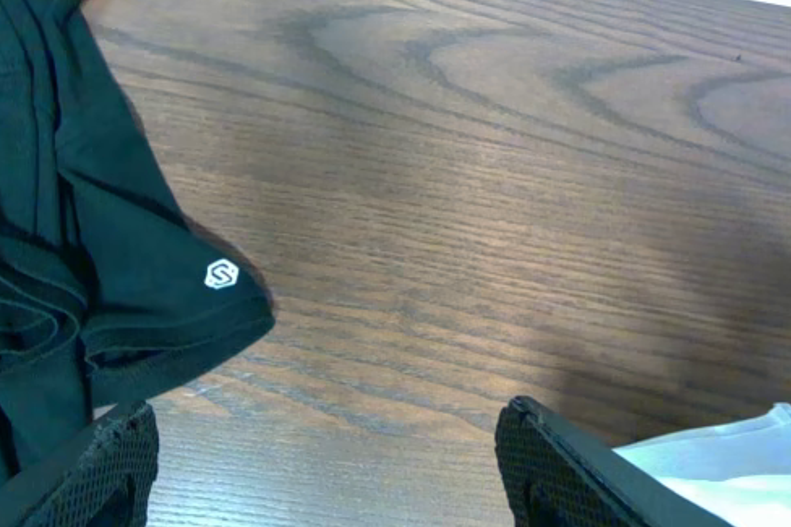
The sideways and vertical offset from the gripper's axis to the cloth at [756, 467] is 25 centimeters right and 18 centimeters down.
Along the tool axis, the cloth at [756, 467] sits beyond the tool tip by 15 centimeters.
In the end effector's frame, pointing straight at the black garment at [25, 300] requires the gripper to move down.
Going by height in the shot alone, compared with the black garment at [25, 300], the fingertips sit lower.
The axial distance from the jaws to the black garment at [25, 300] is 15 centimeters.
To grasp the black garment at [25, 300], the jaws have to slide left.
